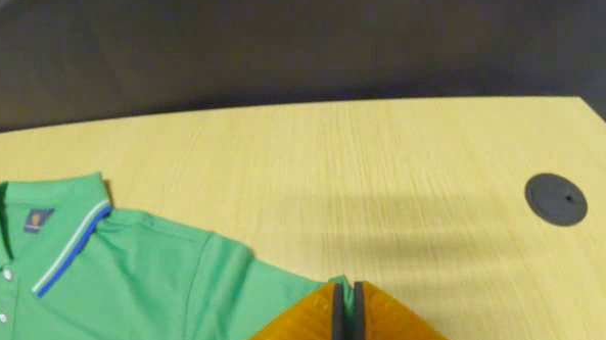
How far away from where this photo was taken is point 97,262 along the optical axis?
0.614 ft

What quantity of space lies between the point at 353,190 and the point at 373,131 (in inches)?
2.72

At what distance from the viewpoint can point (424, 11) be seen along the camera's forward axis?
0.738 ft

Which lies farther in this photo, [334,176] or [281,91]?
[281,91]

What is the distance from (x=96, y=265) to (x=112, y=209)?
0.058m

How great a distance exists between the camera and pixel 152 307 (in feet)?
0.560

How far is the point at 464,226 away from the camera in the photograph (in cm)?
18.7

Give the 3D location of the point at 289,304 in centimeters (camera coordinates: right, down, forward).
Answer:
(-0.9, 8.6, 16.9)

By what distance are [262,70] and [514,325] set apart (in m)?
0.294

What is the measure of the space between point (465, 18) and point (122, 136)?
0.344 meters

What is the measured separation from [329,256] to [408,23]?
21.4 centimetres

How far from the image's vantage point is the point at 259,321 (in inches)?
6.47

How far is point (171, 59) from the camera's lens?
0.270 metres

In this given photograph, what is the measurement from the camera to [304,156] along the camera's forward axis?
0.247 meters

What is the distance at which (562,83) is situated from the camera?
0.262 meters

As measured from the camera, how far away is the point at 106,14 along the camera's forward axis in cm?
22.5

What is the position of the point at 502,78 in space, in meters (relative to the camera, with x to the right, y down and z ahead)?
(0.197, -0.104, 0.270)

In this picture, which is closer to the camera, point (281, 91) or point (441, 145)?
point (441, 145)

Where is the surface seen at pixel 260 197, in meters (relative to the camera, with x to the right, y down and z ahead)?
(-0.030, 0.022, 0.223)

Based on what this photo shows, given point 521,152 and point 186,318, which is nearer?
point 186,318
